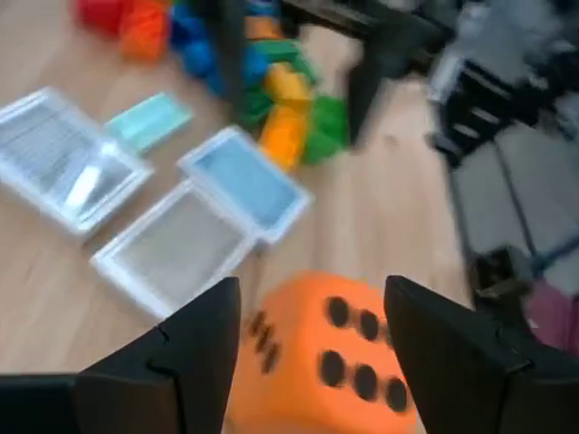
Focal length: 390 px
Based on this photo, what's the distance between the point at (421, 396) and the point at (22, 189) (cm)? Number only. 23.6
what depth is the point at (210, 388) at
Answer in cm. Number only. 7.5
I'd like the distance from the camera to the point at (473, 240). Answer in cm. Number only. 44.3
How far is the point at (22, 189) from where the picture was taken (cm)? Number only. 22.1
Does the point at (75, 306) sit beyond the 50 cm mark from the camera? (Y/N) N.
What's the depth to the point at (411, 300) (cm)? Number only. 8.9
